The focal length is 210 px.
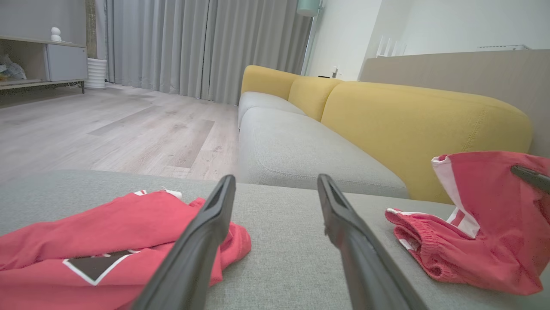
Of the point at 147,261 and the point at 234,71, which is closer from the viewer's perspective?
the point at 147,261

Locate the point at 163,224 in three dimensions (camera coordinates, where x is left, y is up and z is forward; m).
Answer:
(0.109, -0.057, 0.201)

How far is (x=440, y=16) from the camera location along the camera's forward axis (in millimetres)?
1375

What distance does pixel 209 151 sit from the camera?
1489mm

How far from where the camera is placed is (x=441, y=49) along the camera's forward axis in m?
1.348

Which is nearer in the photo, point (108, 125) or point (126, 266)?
point (126, 266)

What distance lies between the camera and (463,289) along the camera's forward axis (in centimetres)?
25.4

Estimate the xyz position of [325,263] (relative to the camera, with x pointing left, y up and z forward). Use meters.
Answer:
(-0.059, -0.119, 0.251)

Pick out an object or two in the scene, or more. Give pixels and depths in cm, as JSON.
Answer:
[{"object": "garment", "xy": [472, 233], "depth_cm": 28.9}]

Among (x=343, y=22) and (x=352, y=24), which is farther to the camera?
(x=343, y=22)

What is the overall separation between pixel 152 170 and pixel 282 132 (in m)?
0.722

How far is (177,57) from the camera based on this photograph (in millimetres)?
3126

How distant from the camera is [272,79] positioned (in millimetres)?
2666

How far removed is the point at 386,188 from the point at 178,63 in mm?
3499

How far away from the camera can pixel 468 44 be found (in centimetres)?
117.5

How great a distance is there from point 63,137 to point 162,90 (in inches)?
92.23

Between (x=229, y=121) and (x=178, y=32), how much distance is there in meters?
1.808

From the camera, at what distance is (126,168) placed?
3.465 ft
